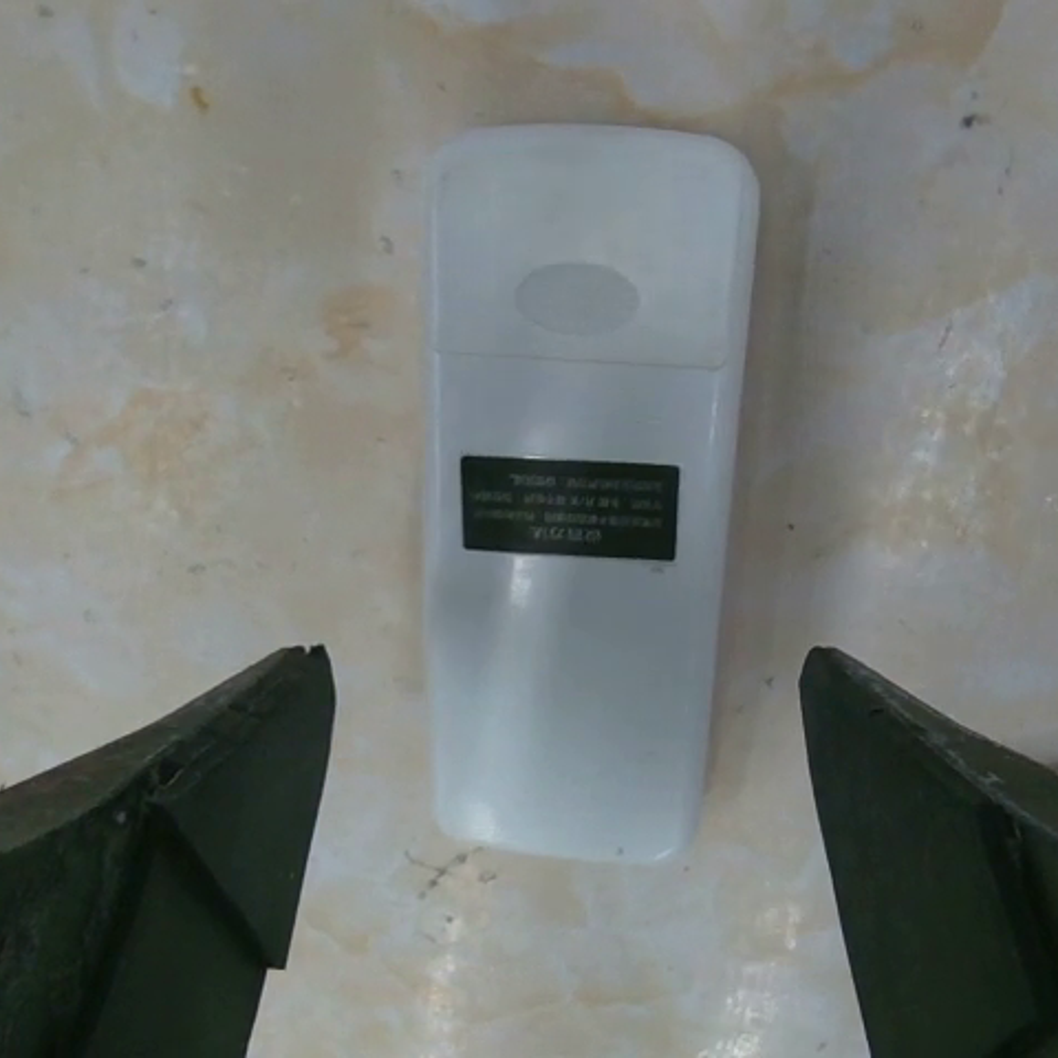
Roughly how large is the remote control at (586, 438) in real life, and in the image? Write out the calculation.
Real size ≈ 13.3 cm
Edges: (574, 857), (595, 125)
Size in pixels = √((595 − 574)² + (857 − 125)²) = 732 px
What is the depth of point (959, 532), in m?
0.17
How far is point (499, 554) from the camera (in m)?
0.17
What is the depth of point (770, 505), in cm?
17.6
